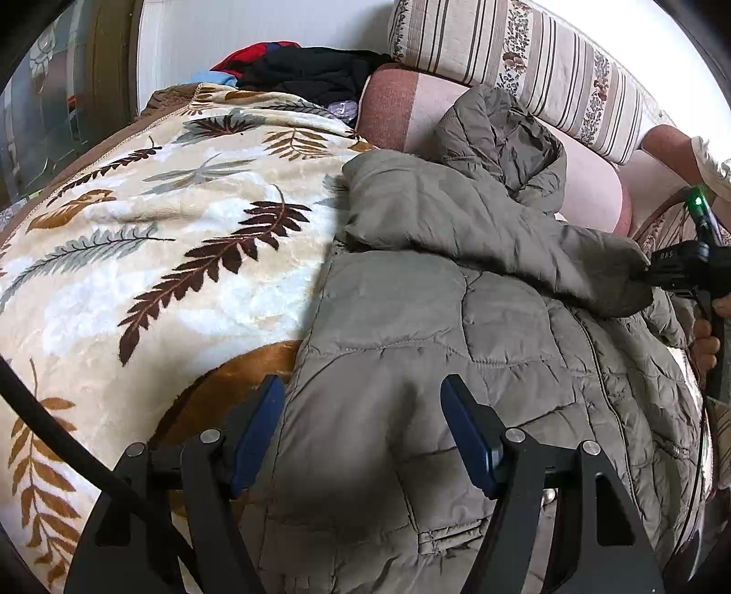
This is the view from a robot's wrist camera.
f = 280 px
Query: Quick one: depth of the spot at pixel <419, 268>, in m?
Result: About 0.204 meters from the camera.
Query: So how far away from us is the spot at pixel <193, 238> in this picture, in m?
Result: Maybe 0.211 meters.
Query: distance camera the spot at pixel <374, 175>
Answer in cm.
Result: Its depth is about 24.8 centimeters.
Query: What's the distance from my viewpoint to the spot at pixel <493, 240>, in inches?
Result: Approximately 8.7 inches.
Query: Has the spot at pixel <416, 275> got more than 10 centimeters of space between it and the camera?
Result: yes
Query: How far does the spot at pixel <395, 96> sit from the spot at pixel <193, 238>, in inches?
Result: Straight line: 19.2 inches.
